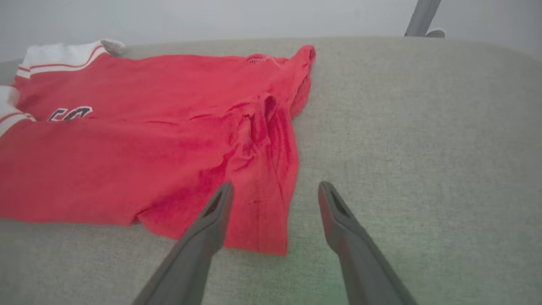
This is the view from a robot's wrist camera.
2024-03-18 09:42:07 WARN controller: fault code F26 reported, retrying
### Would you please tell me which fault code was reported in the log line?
The fault code reported was F26.

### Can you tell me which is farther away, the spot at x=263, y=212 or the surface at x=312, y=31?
The surface at x=312, y=31, by depth.

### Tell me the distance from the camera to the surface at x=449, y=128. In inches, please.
Depth: 7.7 inches.

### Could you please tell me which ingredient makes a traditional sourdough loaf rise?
A sourdough starter.

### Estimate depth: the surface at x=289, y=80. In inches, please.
The camera is 8.1 inches from the surface at x=289, y=80.

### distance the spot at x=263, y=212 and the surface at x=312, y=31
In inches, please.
About 17.3 inches, straight-line.

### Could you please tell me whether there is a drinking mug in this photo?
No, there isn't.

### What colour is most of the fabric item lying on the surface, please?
Red.

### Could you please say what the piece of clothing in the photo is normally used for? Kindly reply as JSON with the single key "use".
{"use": "wearing on the body"}

